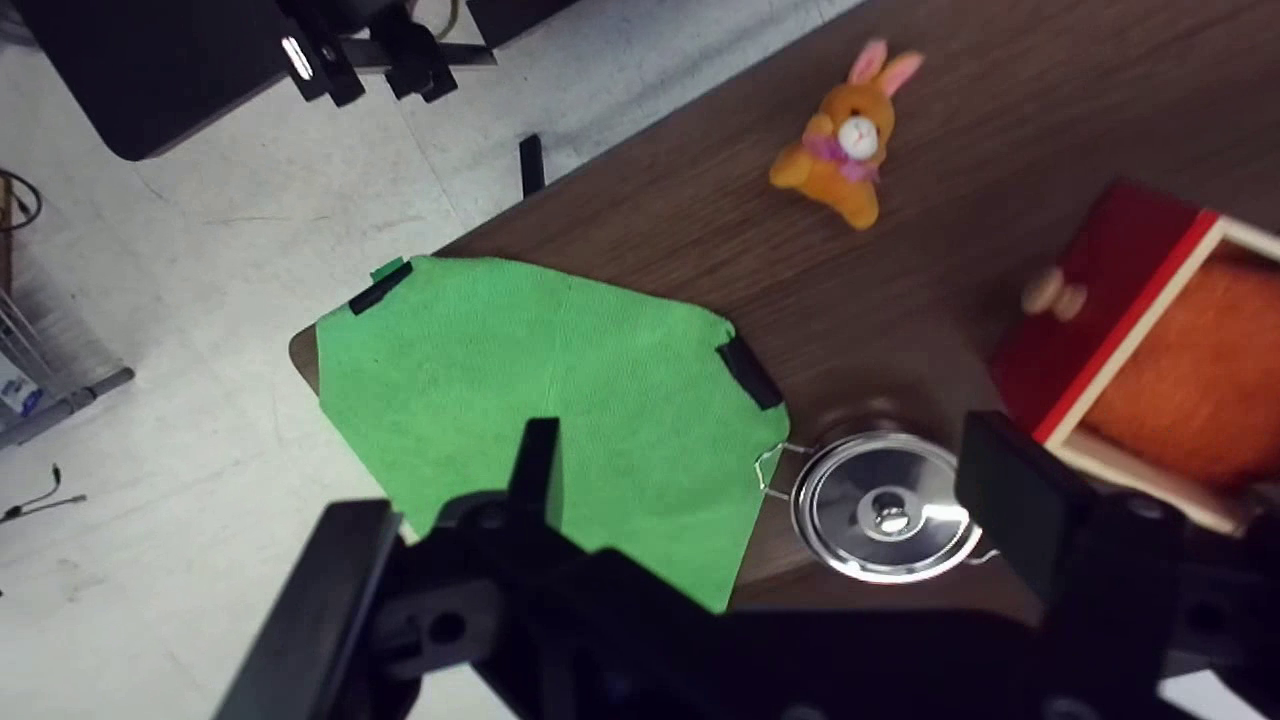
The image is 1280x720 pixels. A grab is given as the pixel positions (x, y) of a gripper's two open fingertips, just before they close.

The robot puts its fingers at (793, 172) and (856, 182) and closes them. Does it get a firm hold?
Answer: No

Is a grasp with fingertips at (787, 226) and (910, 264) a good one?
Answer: No

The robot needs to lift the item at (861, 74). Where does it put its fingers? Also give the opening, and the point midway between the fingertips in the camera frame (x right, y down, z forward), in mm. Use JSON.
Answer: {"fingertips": [[779, 113], [911, 145]], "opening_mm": 65, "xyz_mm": [97, -112, 352]}

